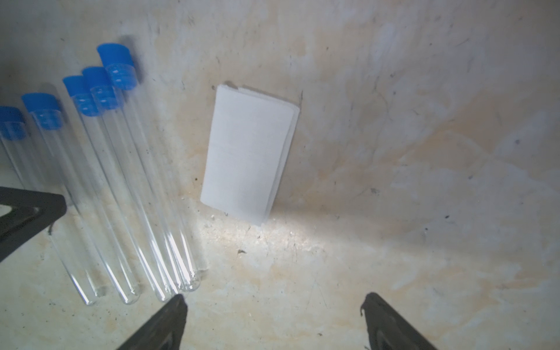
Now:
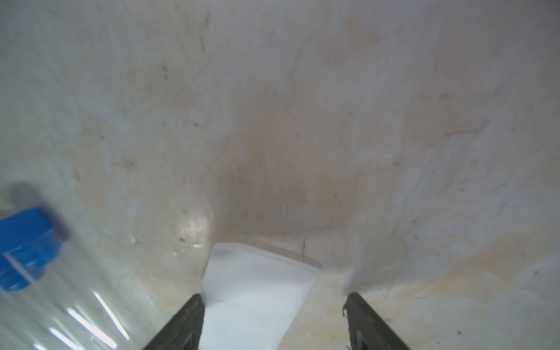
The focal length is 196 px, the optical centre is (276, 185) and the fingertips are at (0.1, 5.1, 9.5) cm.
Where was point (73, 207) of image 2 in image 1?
[150, 56]
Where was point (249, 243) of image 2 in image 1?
[259, 91]
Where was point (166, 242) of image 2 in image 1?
[203, 89]
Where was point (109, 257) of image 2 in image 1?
[162, 101]
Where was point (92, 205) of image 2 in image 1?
[162, 54]
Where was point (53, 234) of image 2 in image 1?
[134, 71]
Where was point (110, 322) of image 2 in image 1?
[149, 166]
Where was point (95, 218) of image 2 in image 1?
[161, 66]
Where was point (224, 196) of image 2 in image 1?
[247, 48]
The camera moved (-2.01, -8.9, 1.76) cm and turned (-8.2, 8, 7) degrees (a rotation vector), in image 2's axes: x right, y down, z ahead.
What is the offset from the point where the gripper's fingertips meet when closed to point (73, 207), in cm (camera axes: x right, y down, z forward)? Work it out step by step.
Same point in image 1: (150, 56)
Lens distortion: small, but non-square pixels can throw off triangulation
Depth by eye ≈ 8.1 cm
Right of the camera = (x - centre x) · depth / focal length = (73 - 276) · 8.1 / 196 = -8.4 cm
Down from the camera = (y - centre y) · depth / focal length = (207 - 185) · 8.1 / 196 = 0.9 cm
Offset = (right, down, depth) - fingertips = (-8.4, 0.9, 8.1) - (0.1, 5.1, 9.5) = (-8.5, -4.2, -1.4) cm
Between the fingers? no
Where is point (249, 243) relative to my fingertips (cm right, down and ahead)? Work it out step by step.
Same point in image 1: (259, 91)
Lens distortion: small
With the camera's turn undone = (259, 91) rotated by (8.2, -8, -7) degrees = (214, 55)
Parallax in y = 55 - 243 = -188 px
Pixels from centre = 55 - 185 = -130 px
Depth = (focal length · move down - pixels from centre · move ahead) / parallax = (196 · (-8.9) - (-130) · 1.76) / (-188) = (-1744.4 - (-228.8)) / (-188) = -1515.6 / (-188) = 8.1 cm
Right of the camera ≈ -1.1 cm
Down from the camera ≈ 2.2 cm
Offset = (right, down, depth) - fingertips = (-1.1, 2.2, 8.1) - (0.1, 5.1, 9.5) = (-1.2, -2.9, -1.4) cm
Between the fingers? no
